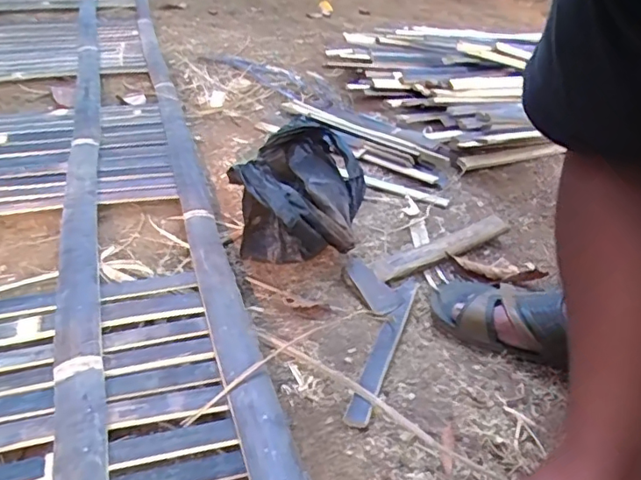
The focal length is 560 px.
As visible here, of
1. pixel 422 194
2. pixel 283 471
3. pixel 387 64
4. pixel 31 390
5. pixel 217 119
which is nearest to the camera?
pixel 283 471

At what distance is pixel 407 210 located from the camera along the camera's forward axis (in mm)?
840

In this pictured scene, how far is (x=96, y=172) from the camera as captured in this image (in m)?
0.85

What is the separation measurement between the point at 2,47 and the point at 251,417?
1295 mm

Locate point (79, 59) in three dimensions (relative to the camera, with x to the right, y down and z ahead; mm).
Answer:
(-573, -431, 1296)

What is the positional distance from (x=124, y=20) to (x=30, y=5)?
0.35m

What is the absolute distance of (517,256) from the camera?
2.699ft

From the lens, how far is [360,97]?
1.23m

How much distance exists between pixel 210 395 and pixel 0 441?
7.15 inches

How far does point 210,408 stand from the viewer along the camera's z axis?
50.7cm

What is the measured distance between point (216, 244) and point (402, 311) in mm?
250

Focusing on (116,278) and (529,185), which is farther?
(529,185)

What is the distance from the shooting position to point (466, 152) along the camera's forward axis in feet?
3.23

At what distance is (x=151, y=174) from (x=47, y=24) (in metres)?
0.99

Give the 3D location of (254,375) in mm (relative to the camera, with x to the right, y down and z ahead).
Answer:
(-63, 130, 530)

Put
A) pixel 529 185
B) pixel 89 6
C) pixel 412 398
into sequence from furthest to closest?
pixel 89 6 > pixel 529 185 > pixel 412 398

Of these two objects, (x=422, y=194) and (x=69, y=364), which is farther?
(x=422, y=194)

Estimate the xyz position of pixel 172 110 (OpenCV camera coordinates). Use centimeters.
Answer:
(-28.5, -24.9, 105.7)

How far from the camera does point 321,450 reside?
1.752 ft

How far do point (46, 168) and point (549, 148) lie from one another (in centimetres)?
87.2

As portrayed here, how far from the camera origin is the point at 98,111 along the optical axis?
3.367 ft

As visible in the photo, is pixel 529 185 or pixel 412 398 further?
pixel 529 185

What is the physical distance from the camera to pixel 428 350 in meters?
0.66
